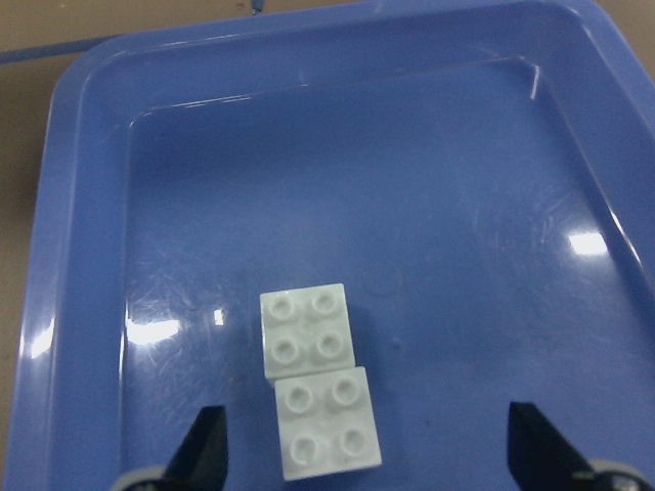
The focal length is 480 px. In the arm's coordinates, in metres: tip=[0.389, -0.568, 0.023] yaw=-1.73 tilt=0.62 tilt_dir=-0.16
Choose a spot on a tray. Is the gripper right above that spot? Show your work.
Tray: at (444, 159)
Spot straight below the gripper: (364, 416)
Offset right in the picture ≈ 0.047 m
Offset up in the picture ≈ 0.120 m
Picture right, in the arm's axes = (cos(yaw), sin(yaw)) = (cos(-1.73), sin(-1.73)) = (-0.159, -0.987)
Picture up, in the arm's axes = (-sin(yaw), cos(yaw)) = (0.987, -0.159)
Move = offset right × picture right + offset up × picture up = 0.047 × (-0.159, -0.987) + 0.120 × (0.987, -0.159) = (0.111, -0.065) m
New position = tip + move = (0.389, -0.568) + (0.111, -0.065) = (0.500, -0.633) m
Distance to move = √(0.111² + (-0.065)²) = 0.129 m
Lined up (within 0.02 m)? 0.129 ≥ 0.02, so no
